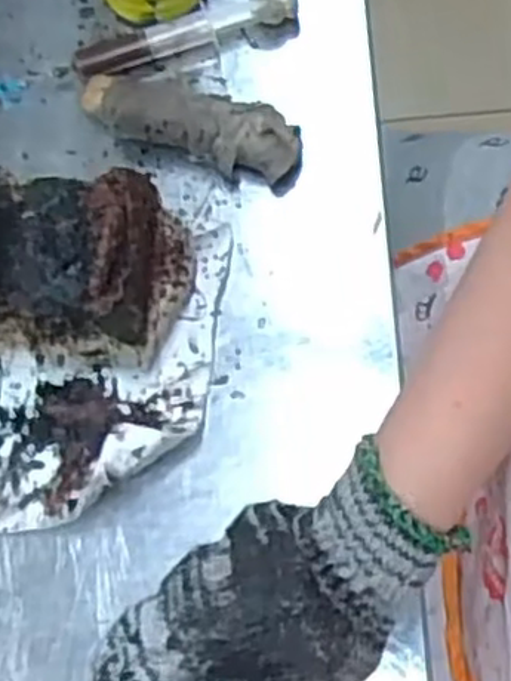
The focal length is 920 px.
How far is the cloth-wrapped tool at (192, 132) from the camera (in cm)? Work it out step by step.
Edges: (82, 88), (302, 159)
Physical size across the view ≈ 12.6 cm
Size in the image = √((302 − 82)² + (159 − 88)²) = 231 px
Depth = focal length × physical size / size in the image = 920 × 12.6 / 231 = 50.2 cm
